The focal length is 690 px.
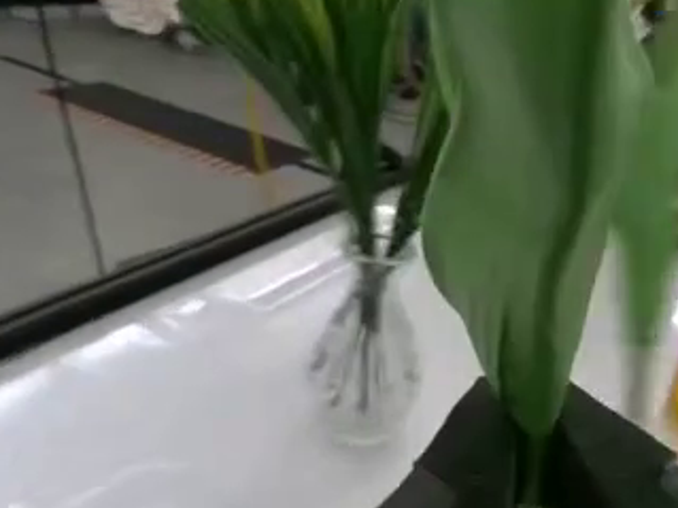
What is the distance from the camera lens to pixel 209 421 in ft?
1.274

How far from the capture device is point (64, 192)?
2882 mm

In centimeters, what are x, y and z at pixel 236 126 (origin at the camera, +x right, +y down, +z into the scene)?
(-51.1, -66.2, 379.3)

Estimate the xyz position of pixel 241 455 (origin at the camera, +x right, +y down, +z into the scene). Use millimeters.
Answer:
(-49, 105, 365)

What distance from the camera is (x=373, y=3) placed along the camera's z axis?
0.903ft

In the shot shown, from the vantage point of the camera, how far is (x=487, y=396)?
0.304ft

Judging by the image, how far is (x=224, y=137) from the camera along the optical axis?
360.6 centimetres

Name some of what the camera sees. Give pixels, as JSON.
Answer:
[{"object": "broad leaf", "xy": [528, 162]}]

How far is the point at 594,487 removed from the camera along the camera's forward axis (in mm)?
65

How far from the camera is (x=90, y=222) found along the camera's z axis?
264.0 centimetres

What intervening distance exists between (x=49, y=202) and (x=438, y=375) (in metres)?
2.615

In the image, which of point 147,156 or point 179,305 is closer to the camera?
point 179,305

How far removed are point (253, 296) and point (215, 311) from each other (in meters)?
0.033

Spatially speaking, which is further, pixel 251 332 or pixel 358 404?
pixel 251 332

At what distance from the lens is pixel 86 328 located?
0.465 metres

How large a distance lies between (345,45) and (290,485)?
0.211 m

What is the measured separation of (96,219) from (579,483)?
8.934 ft

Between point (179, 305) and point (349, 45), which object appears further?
point (179, 305)
